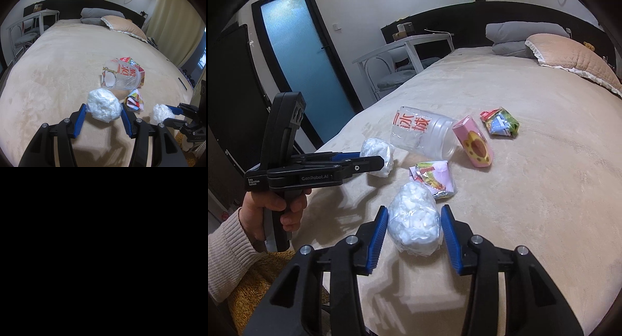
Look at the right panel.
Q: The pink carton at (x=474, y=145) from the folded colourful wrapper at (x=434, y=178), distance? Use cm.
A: Roughly 6.0 centimeters.
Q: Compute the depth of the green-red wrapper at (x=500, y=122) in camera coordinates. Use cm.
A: Roughly 20.0 centimeters.
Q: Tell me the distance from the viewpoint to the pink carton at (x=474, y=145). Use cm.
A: Roughly 17.1 centimeters.
